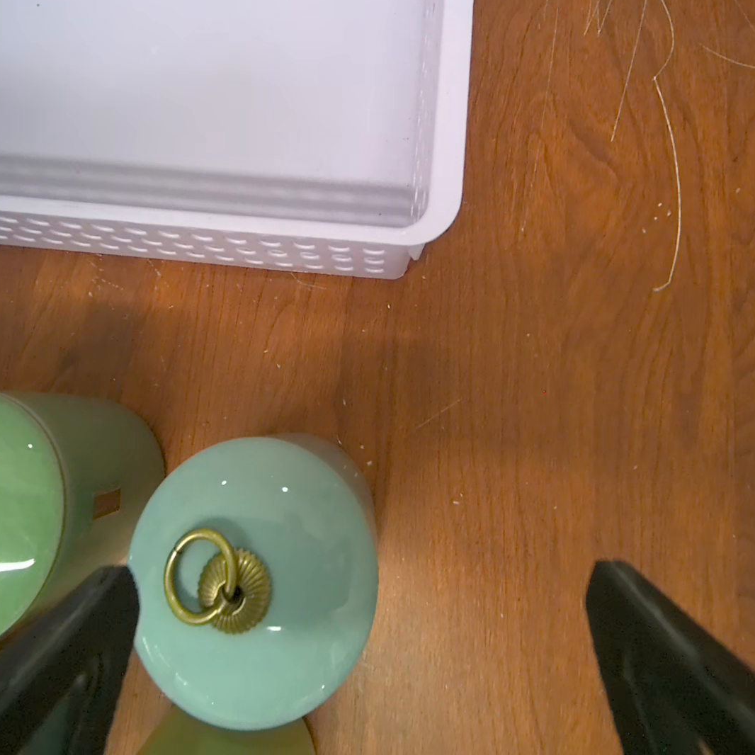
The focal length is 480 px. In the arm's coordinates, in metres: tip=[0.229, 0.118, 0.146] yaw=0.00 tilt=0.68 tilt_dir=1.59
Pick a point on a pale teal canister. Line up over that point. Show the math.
Pale teal canister: at (276, 494)
Going straight down, the gripper lands at: (374, 537)
Gap right in the picture ≈ -0.030 m
Gap up in the picture ≈ 0.012 m
Picture right, in the arm's axes = (cos(yaw), sin(yaw)) = (cos(0.00), sin(0.00)) = (1.000, 0.000)
Picture up, in the arm's axes = (-sin(yaw), cos(yaw)) = (0.000, 1.000)
Move = gap right * picture right + gap up * picture up = -0.030 * (1.000, 0.000) + 0.012 * (0.000, 1.000) = (-0.030, 0.012) m
Goal = tip + move = (0.229, 0.118) + (-0.030, 0.012) = (0.199, 0.130) m
Distance to move = sqrt((-0.030)^2 + 0.012^2) = 0.032 m
Already lined up (within 0.02 m)? 0.032 >= 0.02, so no
